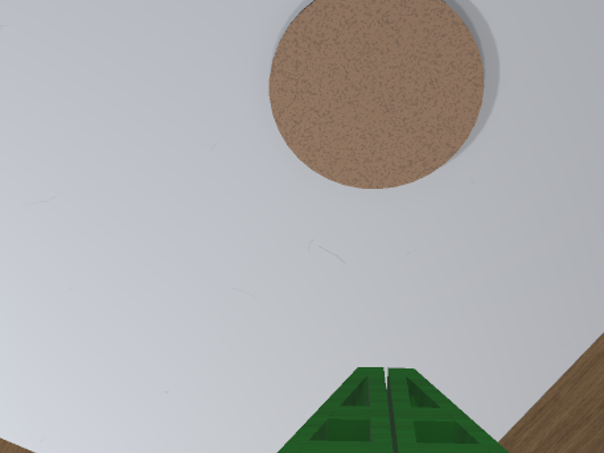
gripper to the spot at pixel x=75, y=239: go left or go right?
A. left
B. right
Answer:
A.
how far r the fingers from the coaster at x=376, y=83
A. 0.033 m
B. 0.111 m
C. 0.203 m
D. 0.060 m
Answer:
C.
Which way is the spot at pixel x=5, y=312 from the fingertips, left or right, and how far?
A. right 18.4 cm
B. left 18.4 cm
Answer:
B.
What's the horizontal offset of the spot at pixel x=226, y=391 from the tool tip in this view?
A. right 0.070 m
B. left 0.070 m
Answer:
B.
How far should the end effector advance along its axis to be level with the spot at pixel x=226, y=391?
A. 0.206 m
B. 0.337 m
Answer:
A.
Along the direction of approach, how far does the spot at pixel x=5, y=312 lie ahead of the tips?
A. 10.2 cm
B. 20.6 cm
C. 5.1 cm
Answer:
B.
